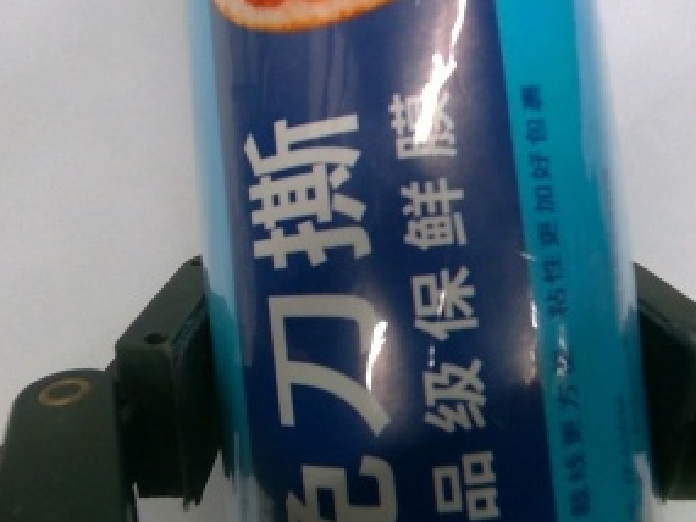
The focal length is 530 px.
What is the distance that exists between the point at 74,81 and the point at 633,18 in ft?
0.395

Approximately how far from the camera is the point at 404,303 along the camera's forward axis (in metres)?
0.044

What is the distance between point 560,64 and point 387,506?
0.041 meters

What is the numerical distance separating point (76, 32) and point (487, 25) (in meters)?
0.094

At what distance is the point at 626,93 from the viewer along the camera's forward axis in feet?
0.381

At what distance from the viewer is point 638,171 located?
0.116m

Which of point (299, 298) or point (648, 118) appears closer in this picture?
point (299, 298)

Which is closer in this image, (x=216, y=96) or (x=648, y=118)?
(x=216, y=96)

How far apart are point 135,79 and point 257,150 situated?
73mm

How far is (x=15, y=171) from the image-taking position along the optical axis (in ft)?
0.341

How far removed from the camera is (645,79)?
11.7 cm

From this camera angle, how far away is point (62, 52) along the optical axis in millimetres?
105

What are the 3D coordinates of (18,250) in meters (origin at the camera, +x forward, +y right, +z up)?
(0.104, -0.065, 0.002)

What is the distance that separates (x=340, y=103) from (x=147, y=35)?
0.263 feet

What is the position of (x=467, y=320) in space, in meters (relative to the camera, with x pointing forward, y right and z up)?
(0.044, 0.010, -0.005)

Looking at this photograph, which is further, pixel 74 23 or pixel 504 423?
pixel 74 23

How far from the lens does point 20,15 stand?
0.104m

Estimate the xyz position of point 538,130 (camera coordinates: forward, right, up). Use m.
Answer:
(0.045, 0.016, 0.011)

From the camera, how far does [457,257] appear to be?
4.4cm

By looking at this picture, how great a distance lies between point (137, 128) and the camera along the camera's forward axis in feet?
0.348

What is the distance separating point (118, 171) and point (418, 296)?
8.3 cm
